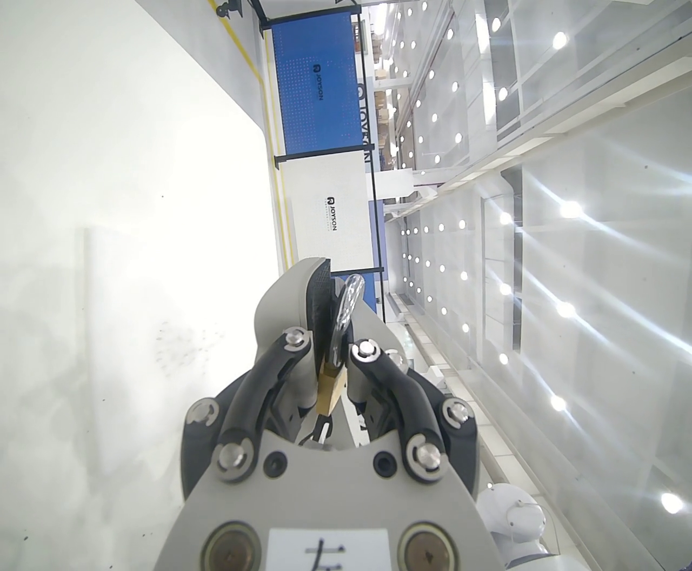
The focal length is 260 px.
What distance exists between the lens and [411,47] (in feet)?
20.511

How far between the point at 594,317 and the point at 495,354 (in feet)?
7.289

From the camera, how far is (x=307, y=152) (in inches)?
117.00

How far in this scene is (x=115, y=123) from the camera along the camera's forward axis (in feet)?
0.715

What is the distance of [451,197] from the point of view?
6.430 metres

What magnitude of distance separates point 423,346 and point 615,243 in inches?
183.01

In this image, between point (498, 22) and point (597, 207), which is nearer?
point (597, 207)

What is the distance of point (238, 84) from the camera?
2079 mm

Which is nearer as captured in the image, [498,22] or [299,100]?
[299,100]

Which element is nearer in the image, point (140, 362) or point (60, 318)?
point (60, 318)

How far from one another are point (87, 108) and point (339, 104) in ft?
10.719

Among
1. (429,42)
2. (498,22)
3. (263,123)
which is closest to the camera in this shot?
(263,123)

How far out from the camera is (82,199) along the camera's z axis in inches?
7.45

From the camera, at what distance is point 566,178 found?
12.363ft

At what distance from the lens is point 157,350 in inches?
10.21

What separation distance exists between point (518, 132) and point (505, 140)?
0.362m

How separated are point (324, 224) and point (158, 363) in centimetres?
297.8

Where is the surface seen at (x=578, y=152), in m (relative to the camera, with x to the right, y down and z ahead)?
(3.600, -1.975, 3.570)

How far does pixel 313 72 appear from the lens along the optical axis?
109.99 inches

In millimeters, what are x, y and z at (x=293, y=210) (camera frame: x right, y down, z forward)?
(-529, -907, 3123)

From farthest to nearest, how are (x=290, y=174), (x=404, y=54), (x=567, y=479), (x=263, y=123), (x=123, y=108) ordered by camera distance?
(x=404, y=54) → (x=567, y=479) → (x=290, y=174) → (x=263, y=123) → (x=123, y=108)

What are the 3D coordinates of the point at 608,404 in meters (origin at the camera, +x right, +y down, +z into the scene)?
(3.927, 1.727, 3.405)

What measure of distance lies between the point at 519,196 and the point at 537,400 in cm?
382.1
